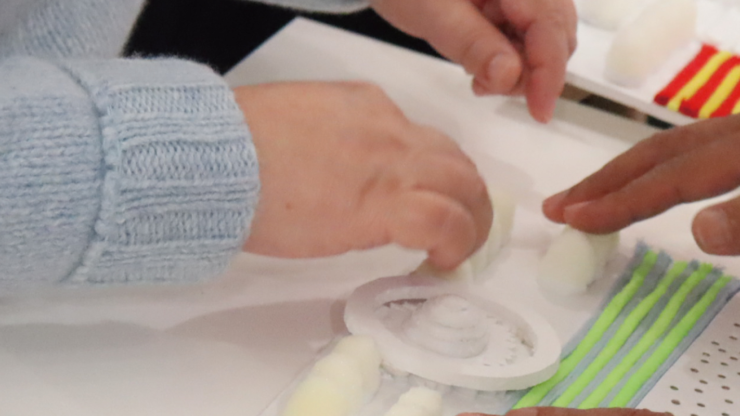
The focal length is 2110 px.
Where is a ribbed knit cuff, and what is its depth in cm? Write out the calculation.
Location: (166, 172)
Endpoints: (161, 58), (170, 280)
Apparent span = √((170 − 161)² + (280 − 58)²) = 222 px
Physical span ≈ 9.7 cm
Depth = focal length × physical span / apparent span = 2110 × 9.7 / 222 = 92.2 cm
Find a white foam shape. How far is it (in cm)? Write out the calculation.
Location: (484, 370)
Endpoints: (346, 307), (556, 363)
Apparent span = √((556 − 346)² + (363 − 307)²) = 217 px
Physical span ≈ 10.1 cm
Depth = focal length × physical span / apparent span = 2110 × 10.1 / 217 = 98.2 cm
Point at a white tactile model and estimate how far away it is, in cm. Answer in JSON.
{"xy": [597, 365], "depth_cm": 98.3}
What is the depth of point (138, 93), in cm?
92.4
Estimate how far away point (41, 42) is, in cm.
103.4
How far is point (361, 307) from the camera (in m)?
0.99
